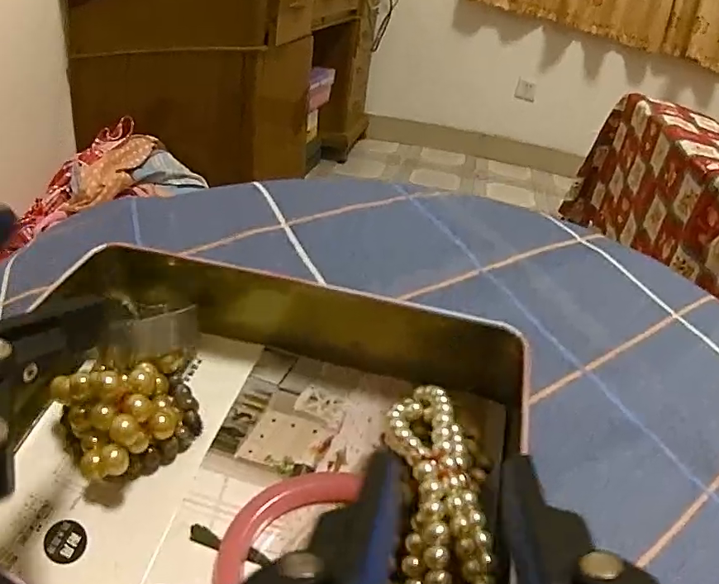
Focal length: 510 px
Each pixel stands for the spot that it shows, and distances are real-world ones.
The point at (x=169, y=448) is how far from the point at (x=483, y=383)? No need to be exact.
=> About 5 inches.
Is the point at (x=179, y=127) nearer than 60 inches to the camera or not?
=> Yes.
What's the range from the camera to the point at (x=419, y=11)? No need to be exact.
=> About 75 inches.
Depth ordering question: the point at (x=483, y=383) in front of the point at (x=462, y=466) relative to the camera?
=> No.
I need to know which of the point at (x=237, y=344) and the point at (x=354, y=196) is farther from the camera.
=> The point at (x=354, y=196).
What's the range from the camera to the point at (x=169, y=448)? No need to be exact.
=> About 7 inches.
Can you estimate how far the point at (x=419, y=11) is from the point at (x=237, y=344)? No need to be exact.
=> About 82 inches.
